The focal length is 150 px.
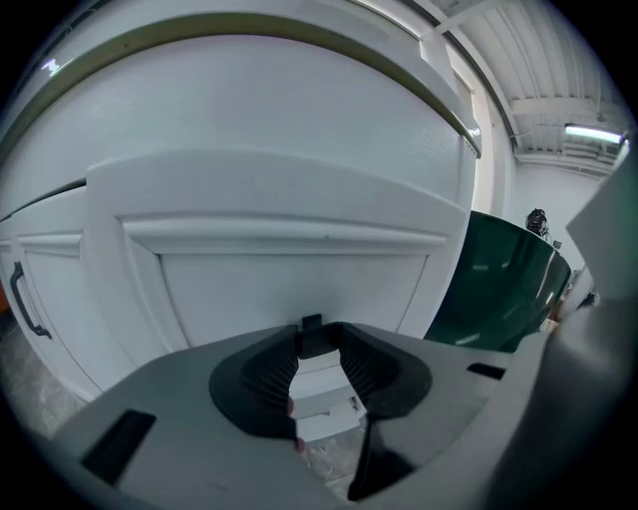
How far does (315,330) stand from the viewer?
3.61 inches

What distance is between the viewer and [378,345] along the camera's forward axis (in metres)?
0.066
